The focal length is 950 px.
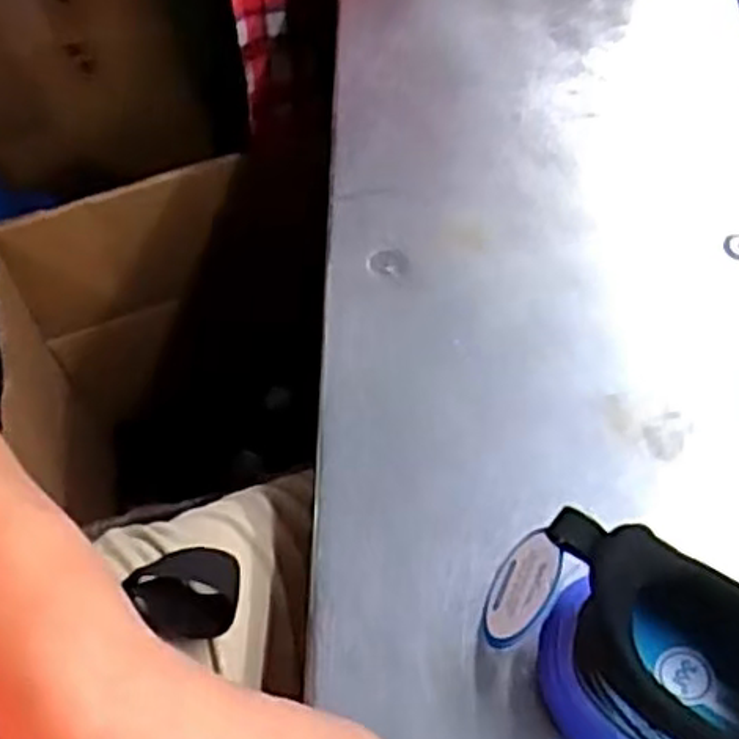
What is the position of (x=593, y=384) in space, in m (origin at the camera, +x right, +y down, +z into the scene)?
(0.102, 0.007, 0.435)

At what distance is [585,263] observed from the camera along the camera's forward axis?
0.481 m

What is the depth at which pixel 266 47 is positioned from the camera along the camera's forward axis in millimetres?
822

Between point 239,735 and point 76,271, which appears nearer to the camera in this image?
point 239,735

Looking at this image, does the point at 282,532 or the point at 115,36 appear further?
the point at 115,36

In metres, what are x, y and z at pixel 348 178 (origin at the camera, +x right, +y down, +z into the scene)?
(-0.012, -0.103, 0.520)

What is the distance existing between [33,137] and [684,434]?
114.9cm

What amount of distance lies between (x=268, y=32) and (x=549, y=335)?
47.6 centimetres

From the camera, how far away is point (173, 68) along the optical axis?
123.4 cm

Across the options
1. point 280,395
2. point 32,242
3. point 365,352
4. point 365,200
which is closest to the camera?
point 365,352

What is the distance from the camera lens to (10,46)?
1242 millimetres

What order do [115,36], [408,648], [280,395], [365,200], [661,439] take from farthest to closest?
1. [115,36]
2. [280,395]
3. [365,200]
4. [661,439]
5. [408,648]

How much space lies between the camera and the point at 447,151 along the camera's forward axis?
1.729ft

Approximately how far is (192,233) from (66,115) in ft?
1.672

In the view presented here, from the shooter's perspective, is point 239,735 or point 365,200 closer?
point 239,735

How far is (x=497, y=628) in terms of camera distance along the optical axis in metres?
0.362

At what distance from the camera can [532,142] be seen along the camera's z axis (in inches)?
20.88

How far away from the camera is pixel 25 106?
1.302m

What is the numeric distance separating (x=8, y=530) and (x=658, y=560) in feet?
0.642

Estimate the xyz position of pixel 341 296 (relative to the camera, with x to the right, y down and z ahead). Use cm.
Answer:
(-1.4, -3.6, 47.5)

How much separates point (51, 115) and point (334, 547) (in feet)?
3.576

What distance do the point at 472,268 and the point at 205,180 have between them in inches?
17.54

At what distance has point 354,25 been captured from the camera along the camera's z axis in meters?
0.575
